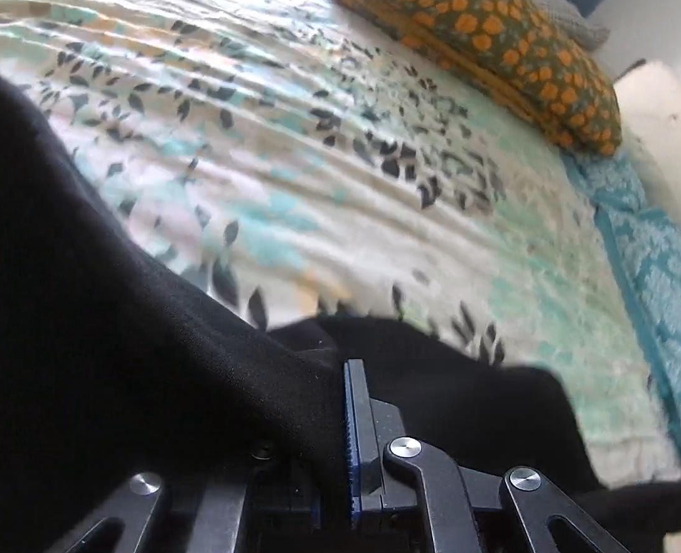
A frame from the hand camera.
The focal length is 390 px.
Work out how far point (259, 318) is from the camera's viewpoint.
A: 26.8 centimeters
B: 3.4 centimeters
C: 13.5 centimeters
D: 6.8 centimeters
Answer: A: 26.8 centimeters
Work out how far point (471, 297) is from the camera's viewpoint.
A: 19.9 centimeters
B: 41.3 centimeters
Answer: B: 41.3 centimeters
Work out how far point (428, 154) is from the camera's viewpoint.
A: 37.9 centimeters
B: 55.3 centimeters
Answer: B: 55.3 centimeters
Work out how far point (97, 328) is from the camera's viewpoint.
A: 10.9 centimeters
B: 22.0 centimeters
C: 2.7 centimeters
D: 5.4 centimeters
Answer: A: 10.9 centimeters
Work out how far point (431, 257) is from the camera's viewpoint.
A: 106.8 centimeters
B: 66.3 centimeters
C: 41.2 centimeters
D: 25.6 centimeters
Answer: C: 41.2 centimeters
